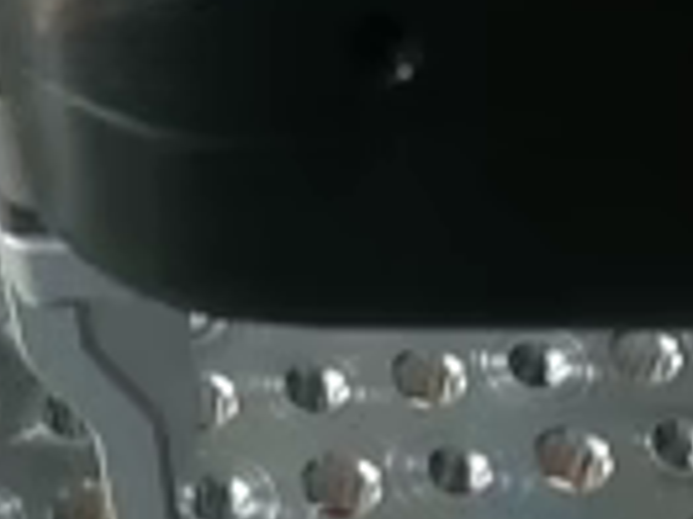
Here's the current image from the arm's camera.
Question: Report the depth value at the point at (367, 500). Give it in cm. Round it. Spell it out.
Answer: eighteen centimetres

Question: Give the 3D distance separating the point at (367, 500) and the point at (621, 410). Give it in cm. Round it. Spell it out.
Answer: three centimetres

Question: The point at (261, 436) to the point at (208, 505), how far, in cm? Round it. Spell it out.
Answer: one centimetre

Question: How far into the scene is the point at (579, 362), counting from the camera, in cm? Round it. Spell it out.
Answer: twenty centimetres

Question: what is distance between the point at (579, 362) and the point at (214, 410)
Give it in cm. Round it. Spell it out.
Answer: five centimetres

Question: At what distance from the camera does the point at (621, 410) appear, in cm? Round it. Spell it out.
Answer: nineteen centimetres

